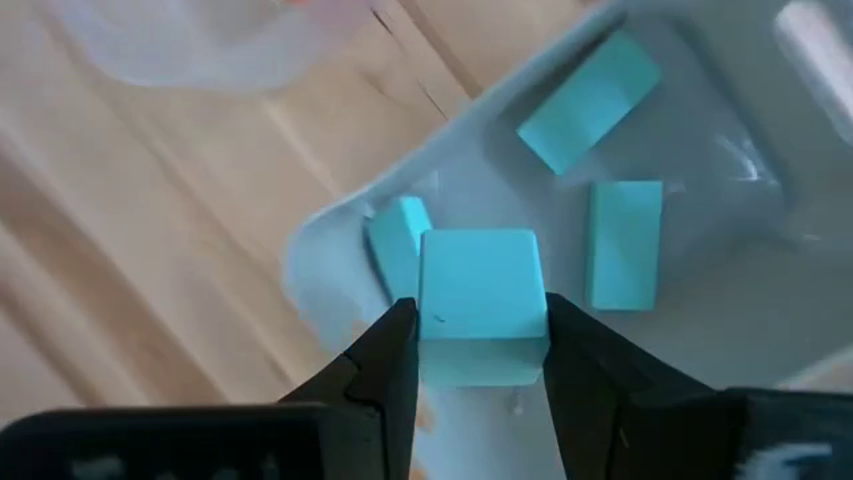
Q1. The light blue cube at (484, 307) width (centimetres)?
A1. 2.8 cm

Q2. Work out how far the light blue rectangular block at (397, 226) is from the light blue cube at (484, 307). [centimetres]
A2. 10.8 cm

